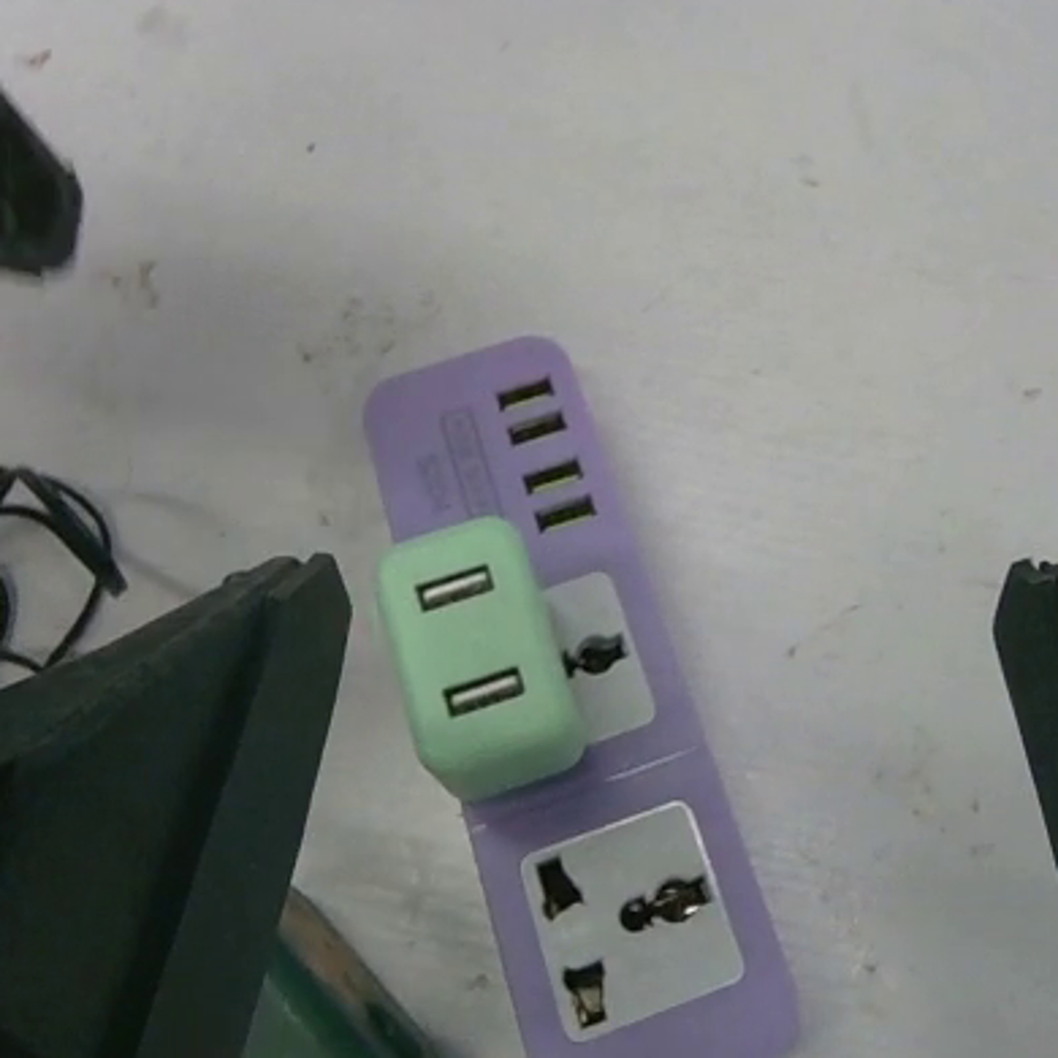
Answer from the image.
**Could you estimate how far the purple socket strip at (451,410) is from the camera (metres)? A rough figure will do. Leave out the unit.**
0.26

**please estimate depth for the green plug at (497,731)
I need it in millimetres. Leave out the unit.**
186

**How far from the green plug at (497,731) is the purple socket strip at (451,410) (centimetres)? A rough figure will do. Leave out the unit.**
10

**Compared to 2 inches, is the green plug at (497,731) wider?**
No

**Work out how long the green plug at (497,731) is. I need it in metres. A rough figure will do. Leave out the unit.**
0.04

